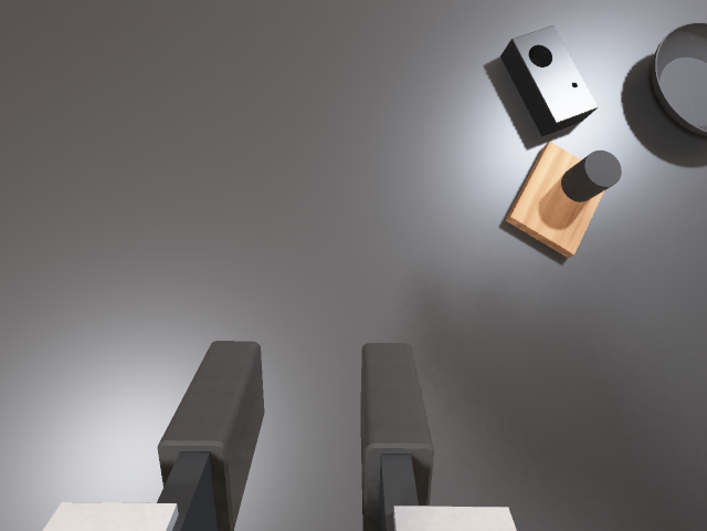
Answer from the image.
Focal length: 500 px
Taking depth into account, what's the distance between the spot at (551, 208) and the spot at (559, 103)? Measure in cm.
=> 8
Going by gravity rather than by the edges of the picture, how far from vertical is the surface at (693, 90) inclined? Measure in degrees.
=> 90
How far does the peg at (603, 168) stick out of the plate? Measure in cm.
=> 3
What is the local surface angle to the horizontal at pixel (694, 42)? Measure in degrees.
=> 40
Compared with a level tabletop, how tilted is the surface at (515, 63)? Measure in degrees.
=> 90
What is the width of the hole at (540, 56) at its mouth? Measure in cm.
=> 2
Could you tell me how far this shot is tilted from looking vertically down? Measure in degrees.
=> 14
